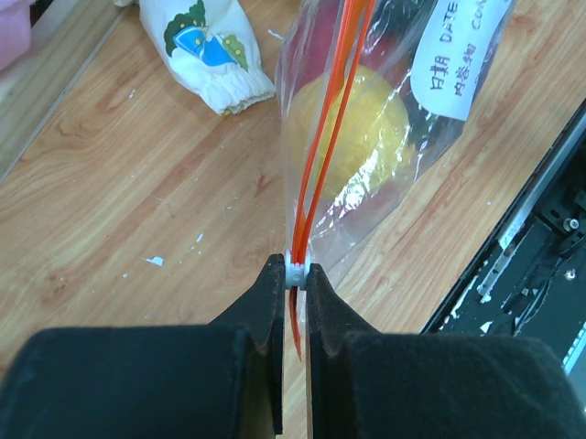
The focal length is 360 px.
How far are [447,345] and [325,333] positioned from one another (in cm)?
4.4

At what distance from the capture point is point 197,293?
31.3 centimetres

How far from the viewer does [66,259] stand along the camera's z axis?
11.93 inches

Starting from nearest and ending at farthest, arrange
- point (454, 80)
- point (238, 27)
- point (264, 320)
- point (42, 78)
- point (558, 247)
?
point (264, 320) → point (454, 80) → point (42, 78) → point (238, 27) → point (558, 247)

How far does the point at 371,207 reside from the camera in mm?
148

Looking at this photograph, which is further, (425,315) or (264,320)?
(425,315)

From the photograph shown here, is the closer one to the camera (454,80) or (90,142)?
(454,80)

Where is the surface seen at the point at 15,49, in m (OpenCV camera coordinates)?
(-0.195, -0.119, 0.243)

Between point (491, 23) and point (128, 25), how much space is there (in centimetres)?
34.2

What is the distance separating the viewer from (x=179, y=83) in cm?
34.2

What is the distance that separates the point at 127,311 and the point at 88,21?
25.5cm

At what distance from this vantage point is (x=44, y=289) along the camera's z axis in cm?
29.7

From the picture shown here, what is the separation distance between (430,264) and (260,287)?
0.909 feet

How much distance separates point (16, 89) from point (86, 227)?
0.119 meters

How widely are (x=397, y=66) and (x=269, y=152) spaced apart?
22.1 cm

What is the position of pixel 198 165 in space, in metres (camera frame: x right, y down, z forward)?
(-0.093, -0.053, 0.332)

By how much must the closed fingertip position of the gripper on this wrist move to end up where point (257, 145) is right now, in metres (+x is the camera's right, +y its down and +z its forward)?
(-0.038, -0.092, 0.193)

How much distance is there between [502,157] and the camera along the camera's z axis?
1.235ft

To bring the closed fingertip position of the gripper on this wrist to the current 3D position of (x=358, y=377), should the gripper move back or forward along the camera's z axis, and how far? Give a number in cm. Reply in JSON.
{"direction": "back", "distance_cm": 11.7}

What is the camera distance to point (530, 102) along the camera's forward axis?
393 mm

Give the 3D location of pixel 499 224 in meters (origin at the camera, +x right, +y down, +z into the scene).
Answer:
(0.206, 0.002, 0.364)

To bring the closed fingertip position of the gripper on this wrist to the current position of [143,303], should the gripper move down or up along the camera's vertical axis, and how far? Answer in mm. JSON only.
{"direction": "down", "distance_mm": 51}

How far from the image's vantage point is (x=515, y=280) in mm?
355

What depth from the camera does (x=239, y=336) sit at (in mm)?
38

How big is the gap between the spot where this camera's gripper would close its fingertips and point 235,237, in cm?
18.5

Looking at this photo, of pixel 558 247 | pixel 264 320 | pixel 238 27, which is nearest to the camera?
pixel 264 320

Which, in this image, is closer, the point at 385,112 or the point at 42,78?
the point at 385,112
